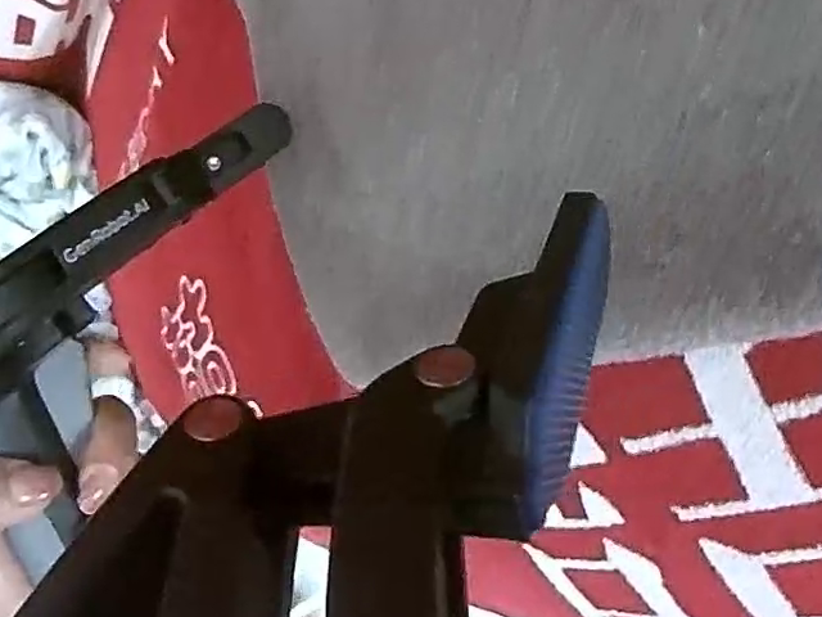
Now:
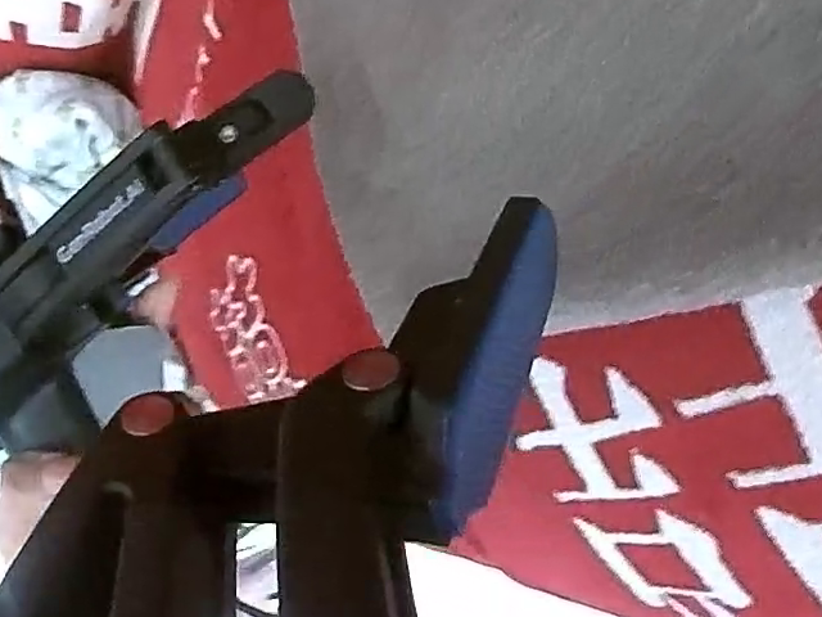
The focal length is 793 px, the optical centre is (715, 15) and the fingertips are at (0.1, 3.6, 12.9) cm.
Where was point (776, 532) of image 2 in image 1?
[717, 562]
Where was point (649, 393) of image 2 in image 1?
[595, 432]
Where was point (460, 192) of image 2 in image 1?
[420, 236]
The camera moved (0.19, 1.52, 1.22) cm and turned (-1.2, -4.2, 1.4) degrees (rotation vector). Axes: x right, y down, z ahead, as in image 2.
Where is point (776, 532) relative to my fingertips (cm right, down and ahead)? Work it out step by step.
In image 1: (717, 562)
Lens distortion: too large to triangulate
Estimated depth ≈ 19.5 cm
Right of the camera ≈ 1.8 cm
Down from the camera ≈ 15.1 cm
From the fingertips = (right, down, depth) − fingertips = (1.8, 15.1, 19.5) − (0.1, 3.6, 12.9) = (1.7, 11.5, 6.6) cm
If I closed now, would that point be between the fingertips? no
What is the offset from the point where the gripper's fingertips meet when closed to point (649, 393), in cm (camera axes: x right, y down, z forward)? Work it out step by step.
In image 1: (595, 432)
Lens distortion: too large to triangulate
Estimated depth ≈ 21.4 cm
Right of the camera ≈ -1.9 cm
Down from the camera ≈ 11.1 cm
From the fingertips = (right, down, depth) − fingertips = (-1.9, 11.1, 21.4) − (0.1, 3.6, 12.9) = (-2.0, 7.5, 8.5) cm
If I closed now, would that point be between the fingertips? no
